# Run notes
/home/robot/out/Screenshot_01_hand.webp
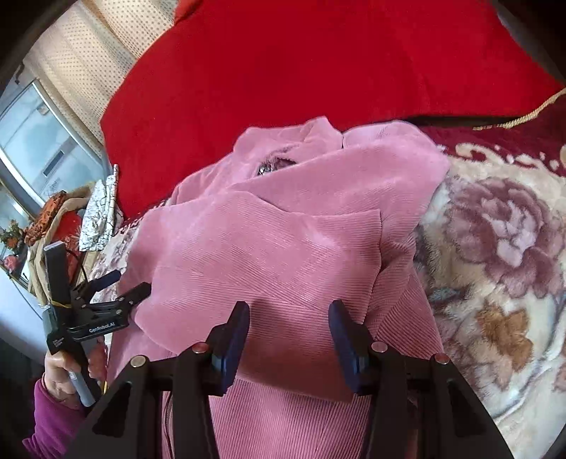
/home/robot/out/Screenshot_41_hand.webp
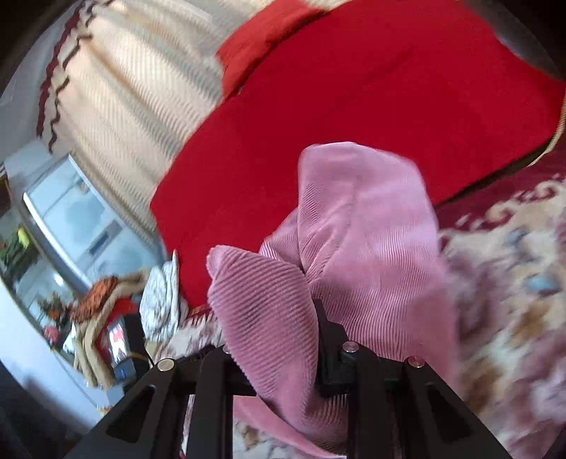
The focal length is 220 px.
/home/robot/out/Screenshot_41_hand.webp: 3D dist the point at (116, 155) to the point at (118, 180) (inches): 6.2
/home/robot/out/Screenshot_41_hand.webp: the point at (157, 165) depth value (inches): 32.1
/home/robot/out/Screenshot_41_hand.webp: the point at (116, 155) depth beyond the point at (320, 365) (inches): 28.5
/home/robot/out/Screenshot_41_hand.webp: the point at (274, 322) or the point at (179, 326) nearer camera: point at (274, 322)
